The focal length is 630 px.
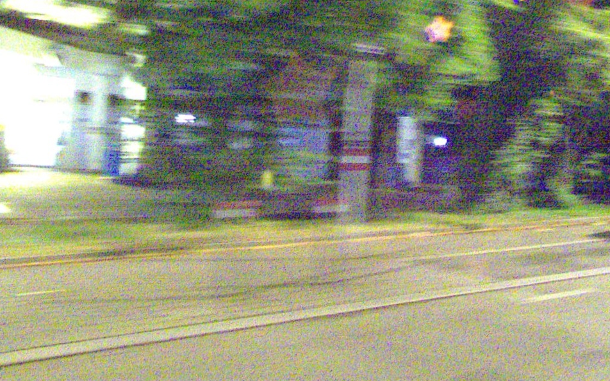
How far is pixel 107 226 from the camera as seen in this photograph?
8.16 m

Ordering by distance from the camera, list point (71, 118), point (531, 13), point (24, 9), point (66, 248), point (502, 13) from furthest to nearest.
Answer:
point (71, 118) > point (24, 9) > point (502, 13) > point (531, 13) > point (66, 248)

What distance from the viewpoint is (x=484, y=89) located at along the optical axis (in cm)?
1295

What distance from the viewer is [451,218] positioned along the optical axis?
472 inches

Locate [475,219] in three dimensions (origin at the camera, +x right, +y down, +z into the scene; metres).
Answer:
(2.97, 0.48, 12.18)

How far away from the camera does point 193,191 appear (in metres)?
9.56

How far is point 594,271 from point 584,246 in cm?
187

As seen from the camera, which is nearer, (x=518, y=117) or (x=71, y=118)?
(x=518, y=117)

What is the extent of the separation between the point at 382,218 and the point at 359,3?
16.3 feet

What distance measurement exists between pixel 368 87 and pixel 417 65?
2862mm

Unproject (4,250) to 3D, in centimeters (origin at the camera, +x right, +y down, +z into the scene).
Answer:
(-341, 68, 678)

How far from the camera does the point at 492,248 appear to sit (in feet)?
31.7

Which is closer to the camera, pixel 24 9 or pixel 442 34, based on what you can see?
pixel 442 34

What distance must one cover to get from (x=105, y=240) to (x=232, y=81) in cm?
281

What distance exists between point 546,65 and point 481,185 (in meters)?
2.66

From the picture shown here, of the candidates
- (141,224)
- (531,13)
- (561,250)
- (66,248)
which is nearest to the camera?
(66,248)

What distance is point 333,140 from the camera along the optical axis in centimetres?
3171

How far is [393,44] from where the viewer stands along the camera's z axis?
25.5ft

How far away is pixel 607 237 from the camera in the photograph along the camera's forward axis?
11.3m

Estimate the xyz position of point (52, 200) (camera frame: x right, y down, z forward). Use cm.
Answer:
(-482, 22, 1151)

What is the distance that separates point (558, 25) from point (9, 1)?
13.4m

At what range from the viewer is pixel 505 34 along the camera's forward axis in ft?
41.7

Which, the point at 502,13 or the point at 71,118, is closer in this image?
the point at 502,13
